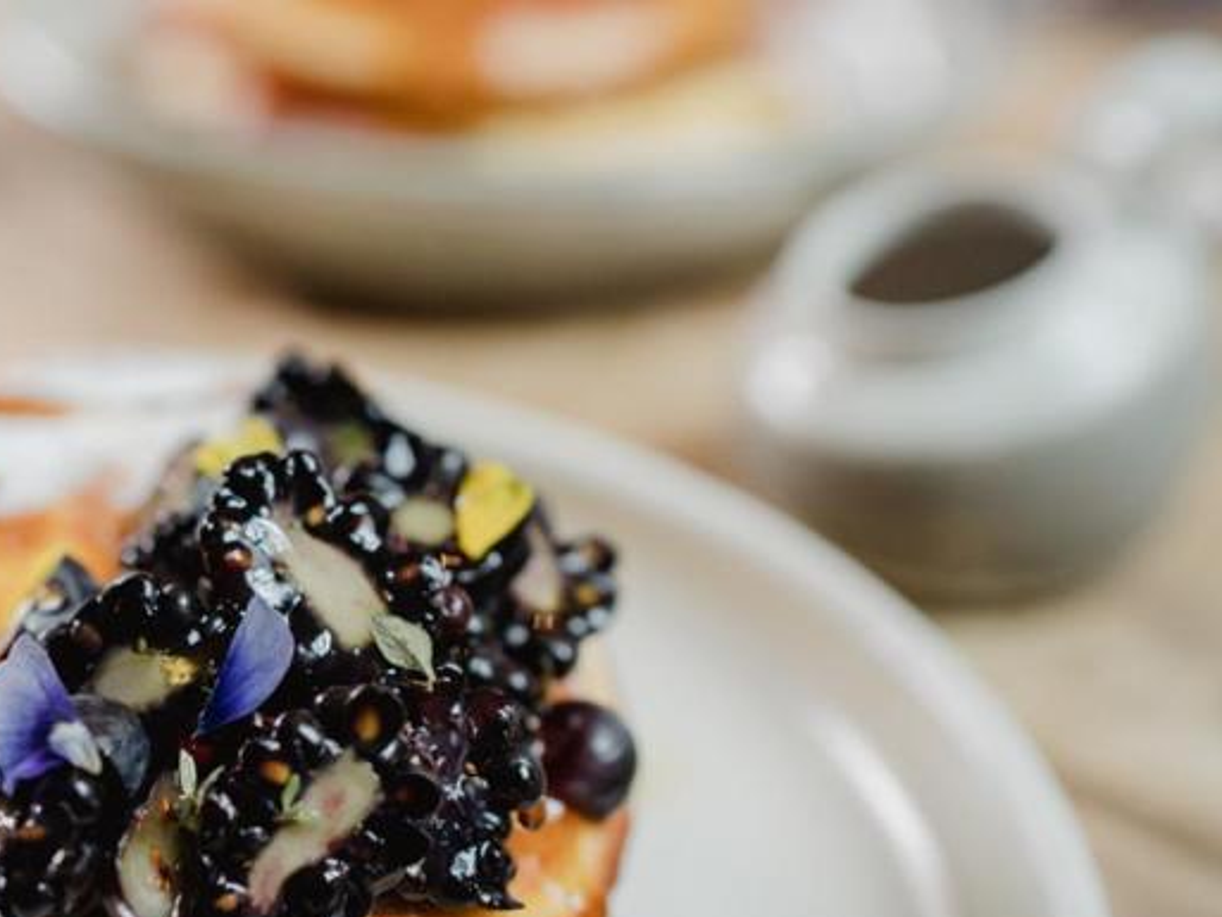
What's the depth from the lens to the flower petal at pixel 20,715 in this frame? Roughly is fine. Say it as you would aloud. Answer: thirty-three centimetres
